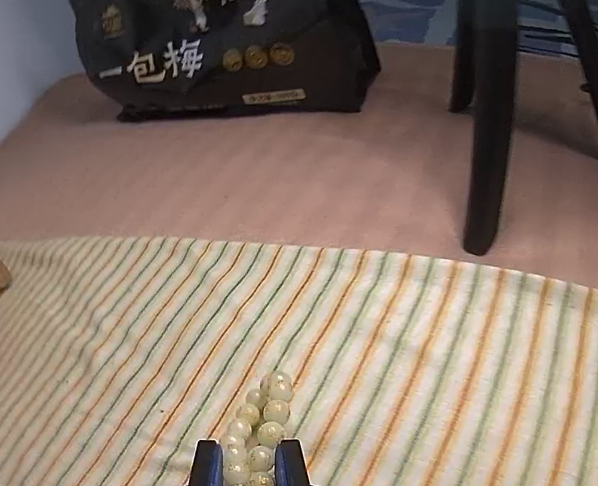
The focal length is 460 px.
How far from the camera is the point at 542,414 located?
0.116m

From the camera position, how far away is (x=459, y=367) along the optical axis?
5.34 inches

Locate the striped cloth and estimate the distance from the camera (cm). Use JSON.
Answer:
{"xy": [479, 406], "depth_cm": 12.4}

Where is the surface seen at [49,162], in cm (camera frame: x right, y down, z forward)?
(-22.5, -8.4, 37.3)

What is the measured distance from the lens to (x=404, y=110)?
285 mm

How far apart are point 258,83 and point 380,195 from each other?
5.48 inches

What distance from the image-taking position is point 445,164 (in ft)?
0.753

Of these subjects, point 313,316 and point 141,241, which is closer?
point 313,316

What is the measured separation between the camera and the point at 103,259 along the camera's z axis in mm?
226

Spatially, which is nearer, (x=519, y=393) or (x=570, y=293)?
(x=519, y=393)

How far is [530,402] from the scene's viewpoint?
120 millimetres

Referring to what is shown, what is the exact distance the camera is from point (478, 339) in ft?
0.463

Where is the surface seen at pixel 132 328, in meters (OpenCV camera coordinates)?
(-0.070, 0.035, 0.181)

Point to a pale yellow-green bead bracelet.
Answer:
(255, 480)

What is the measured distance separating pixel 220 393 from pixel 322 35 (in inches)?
8.72

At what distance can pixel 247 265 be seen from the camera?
7.62 inches

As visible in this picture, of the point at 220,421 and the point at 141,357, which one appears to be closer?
the point at 220,421

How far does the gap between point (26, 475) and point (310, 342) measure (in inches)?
4.77

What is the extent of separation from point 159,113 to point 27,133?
225mm
